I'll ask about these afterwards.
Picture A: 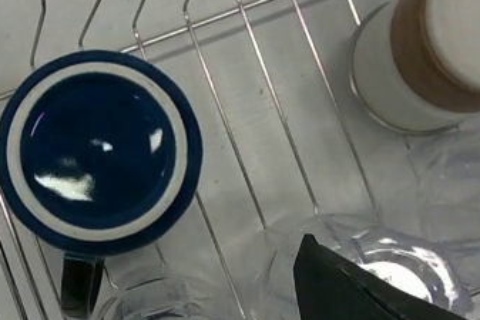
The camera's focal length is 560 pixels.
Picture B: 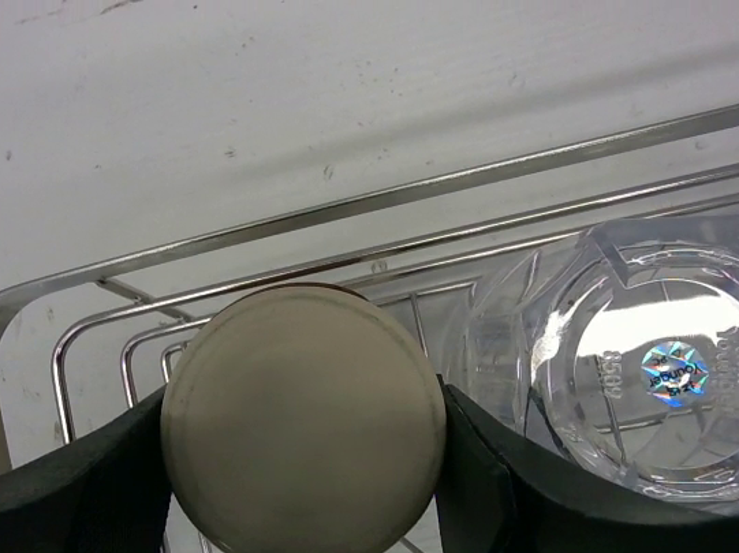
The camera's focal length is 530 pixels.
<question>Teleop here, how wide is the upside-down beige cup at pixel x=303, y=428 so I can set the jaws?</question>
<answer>6.2 centimetres.</answer>
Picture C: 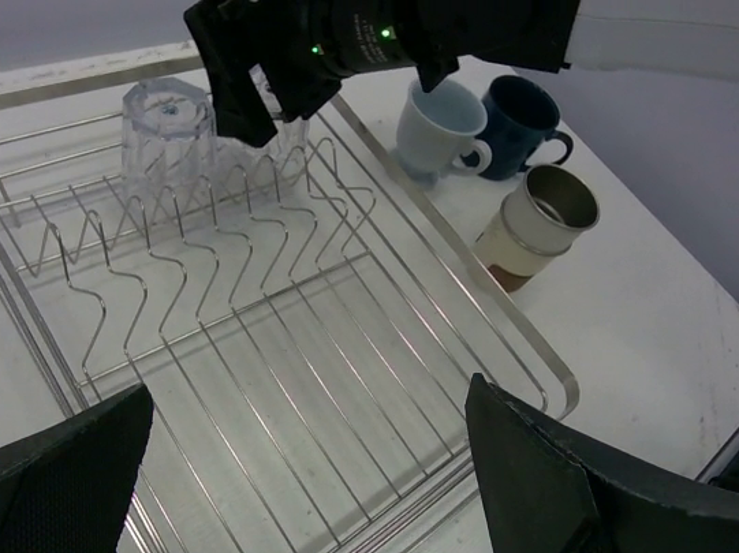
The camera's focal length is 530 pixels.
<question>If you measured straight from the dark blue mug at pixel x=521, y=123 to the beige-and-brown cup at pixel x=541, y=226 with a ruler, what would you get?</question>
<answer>22.9 centimetres.</answer>
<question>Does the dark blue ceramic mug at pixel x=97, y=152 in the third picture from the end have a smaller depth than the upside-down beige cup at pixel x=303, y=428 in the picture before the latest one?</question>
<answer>No.</answer>
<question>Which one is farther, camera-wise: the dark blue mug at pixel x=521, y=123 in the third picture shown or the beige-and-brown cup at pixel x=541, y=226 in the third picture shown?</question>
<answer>The dark blue mug.</answer>
